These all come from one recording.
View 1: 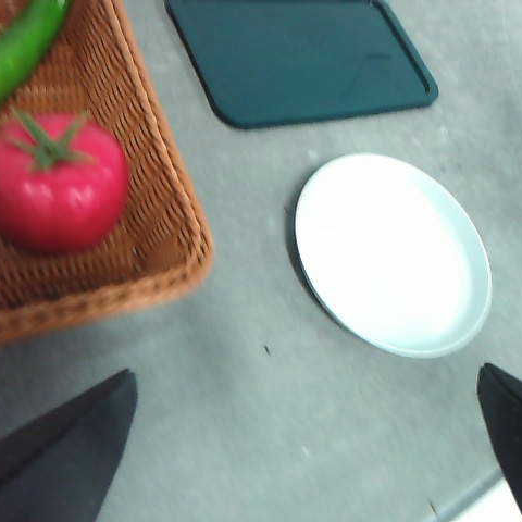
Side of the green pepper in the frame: left.
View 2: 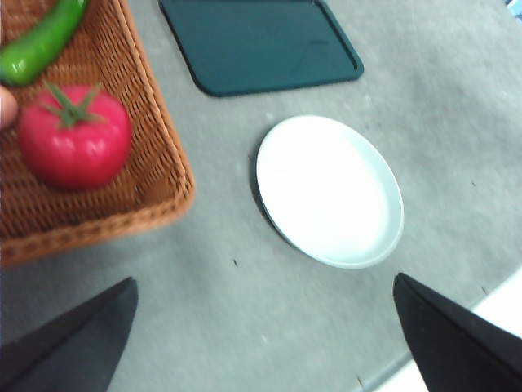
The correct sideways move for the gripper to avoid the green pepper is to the right.
